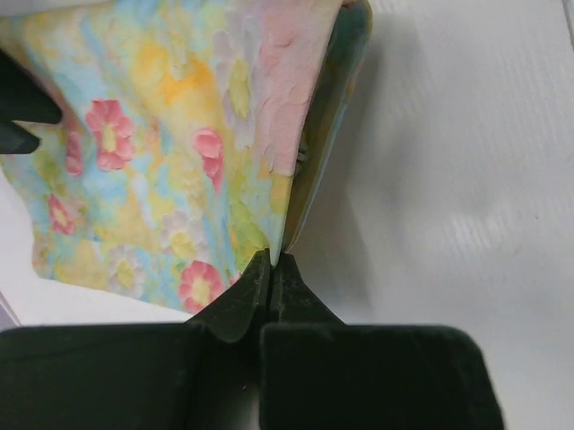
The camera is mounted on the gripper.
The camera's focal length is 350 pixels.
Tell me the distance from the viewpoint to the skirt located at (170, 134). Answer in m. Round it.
~0.21m
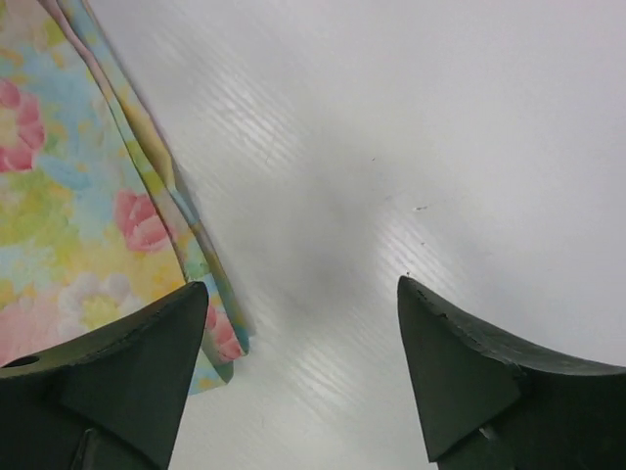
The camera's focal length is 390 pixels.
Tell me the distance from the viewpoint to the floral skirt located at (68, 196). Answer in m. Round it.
~0.20m
